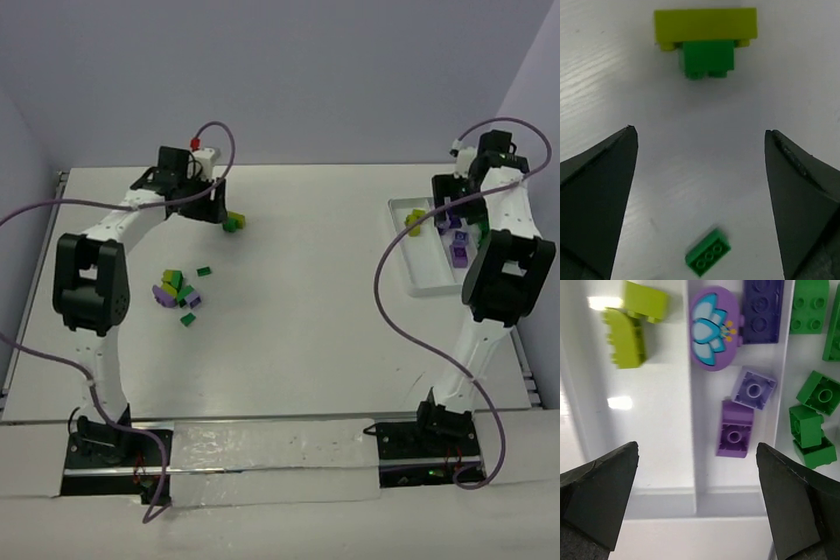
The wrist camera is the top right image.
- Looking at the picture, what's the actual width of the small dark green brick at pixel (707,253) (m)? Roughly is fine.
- around 0.02 m
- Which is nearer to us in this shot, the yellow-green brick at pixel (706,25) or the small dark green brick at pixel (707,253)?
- the yellow-green brick
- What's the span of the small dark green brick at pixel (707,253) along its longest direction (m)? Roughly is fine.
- around 0.03 m
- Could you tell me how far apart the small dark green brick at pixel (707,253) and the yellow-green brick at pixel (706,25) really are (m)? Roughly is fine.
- around 0.16 m
